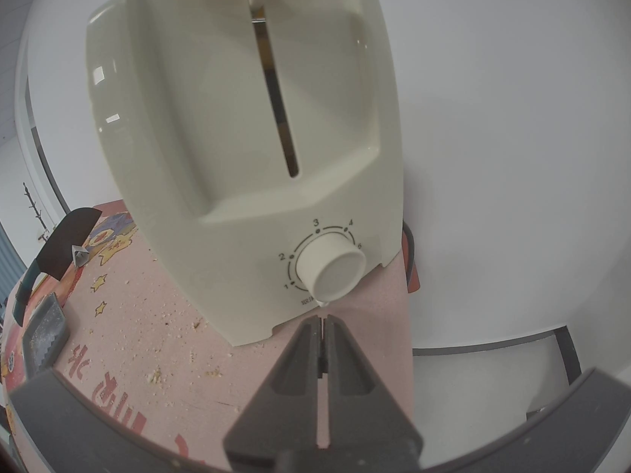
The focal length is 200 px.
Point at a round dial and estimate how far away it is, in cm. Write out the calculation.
Position in the image: (328, 271)
Edge pixels: (305, 286), (355, 245)
Span in pixels = √((355 − 305)² + (286 − 245)²) = 65 px
Real span ≈ 2.7 cm
Depth = focal length × real span / span in pixels = 200 × 2.7 / 65 = 8.3 cm
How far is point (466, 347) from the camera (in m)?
0.56
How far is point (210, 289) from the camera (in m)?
0.07
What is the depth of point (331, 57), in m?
0.06
